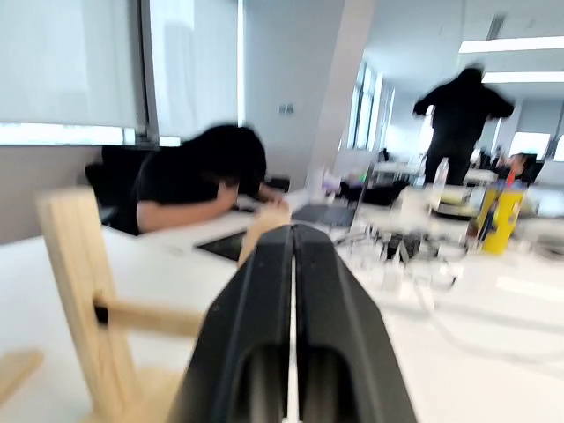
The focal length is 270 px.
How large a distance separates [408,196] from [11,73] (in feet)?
6.760

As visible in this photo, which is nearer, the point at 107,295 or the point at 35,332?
the point at 107,295

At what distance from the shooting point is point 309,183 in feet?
4.400

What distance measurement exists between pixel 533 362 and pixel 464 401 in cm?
14.9

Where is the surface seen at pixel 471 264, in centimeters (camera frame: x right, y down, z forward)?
(45.6, 10.2, 66.4)

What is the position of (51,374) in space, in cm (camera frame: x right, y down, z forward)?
(-27.2, 17.4, 30.5)

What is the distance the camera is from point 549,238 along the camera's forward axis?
0.768 meters

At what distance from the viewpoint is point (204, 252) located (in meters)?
0.664

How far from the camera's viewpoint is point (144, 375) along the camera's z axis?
0.914ft

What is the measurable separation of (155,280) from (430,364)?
19.04 inches

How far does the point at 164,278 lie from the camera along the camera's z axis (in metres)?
0.534

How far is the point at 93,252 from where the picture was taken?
0.223 m

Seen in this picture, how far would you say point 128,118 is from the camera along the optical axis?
188.5cm

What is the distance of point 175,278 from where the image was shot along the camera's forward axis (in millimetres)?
536

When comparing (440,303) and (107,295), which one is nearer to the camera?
(107,295)

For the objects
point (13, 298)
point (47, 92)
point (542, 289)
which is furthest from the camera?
point (47, 92)

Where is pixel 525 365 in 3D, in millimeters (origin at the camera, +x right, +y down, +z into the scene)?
(321, 191, 356)

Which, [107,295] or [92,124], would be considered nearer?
[107,295]

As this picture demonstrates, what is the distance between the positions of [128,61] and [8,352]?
83.55 inches

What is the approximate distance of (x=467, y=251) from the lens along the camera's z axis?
29.47 inches

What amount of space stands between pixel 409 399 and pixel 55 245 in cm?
24.9

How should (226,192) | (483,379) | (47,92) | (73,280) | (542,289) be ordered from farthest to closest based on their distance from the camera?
(47,92)
(226,192)
(542,289)
(483,379)
(73,280)

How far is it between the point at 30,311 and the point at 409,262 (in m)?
0.745
